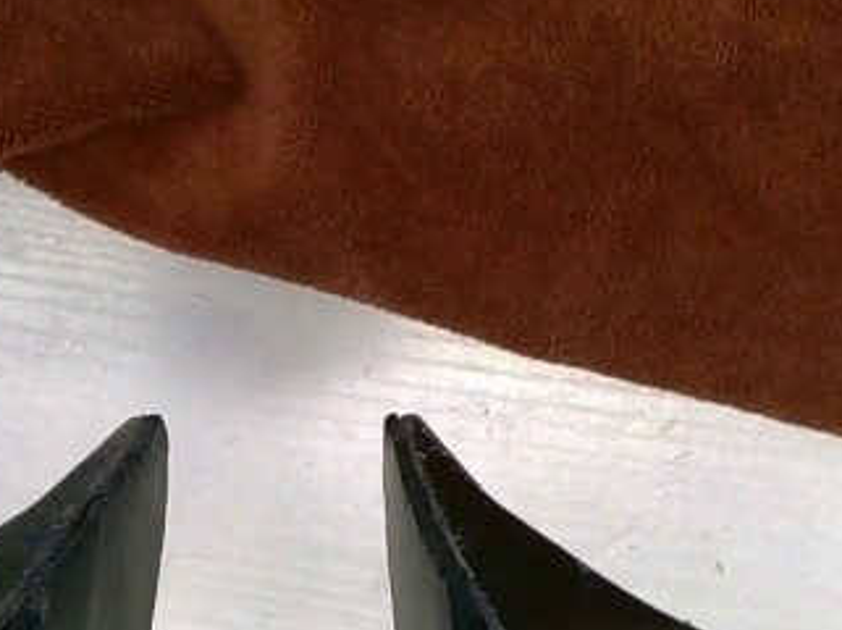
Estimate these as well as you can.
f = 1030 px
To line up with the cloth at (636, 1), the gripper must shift right.
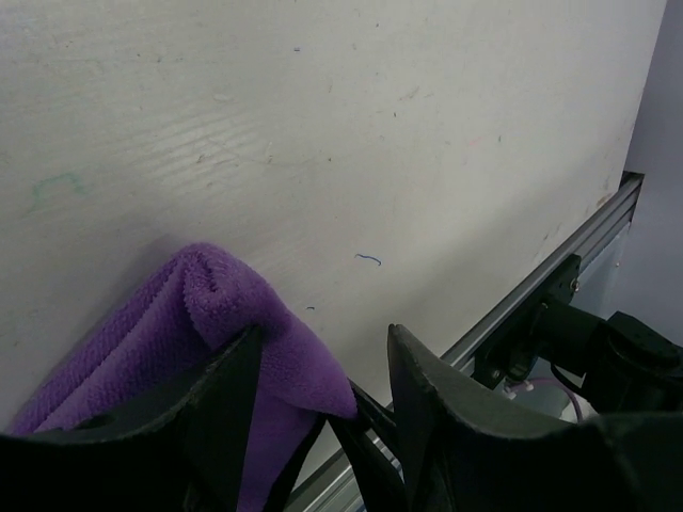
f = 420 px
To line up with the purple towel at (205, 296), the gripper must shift left.
